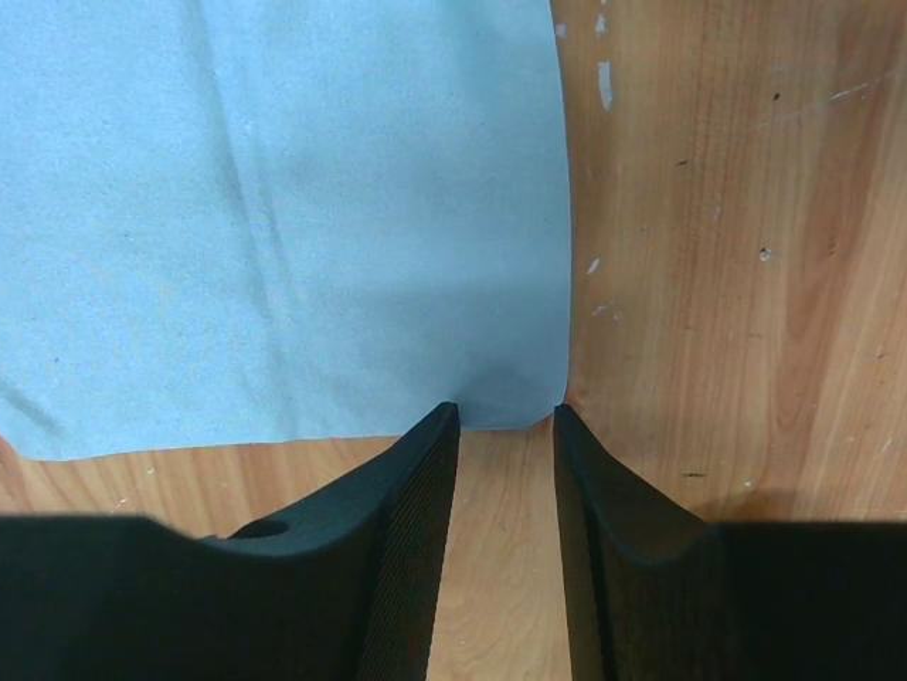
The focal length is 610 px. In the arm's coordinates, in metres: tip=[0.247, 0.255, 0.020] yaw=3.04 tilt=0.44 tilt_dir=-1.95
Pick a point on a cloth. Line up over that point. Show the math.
Cloth: pixel (258, 213)
Going straight down, the gripper lands at: (501, 407)
Error right in the picture ≈ -0.050 m
Error up in the picture ≈ 0.050 m
Picture right, in the arm's axes = (cos(yaw), sin(yaw)) = (cos(3.04), sin(3.04)) = (-0.995, 0.101)
Picture up, in the arm's axes = (-sin(yaw), cos(yaw)) = (-0.101, -0.995)
Move = error right × picture right + error up × picture up = -0.050 × (-0.995, 0.101) + 0.050 × (-0.101, -0.995) = (0.045, -0.055) m
Target = tip + move = (0.247, 0.255) + (0.045, -0.055) = (0.292, 0.200) m
Length of the move = √(0.045² + (-0.055)²) = 0.071 m
Lined up already (within 0.02 m)? 0.071 ≥ 0.02, so no
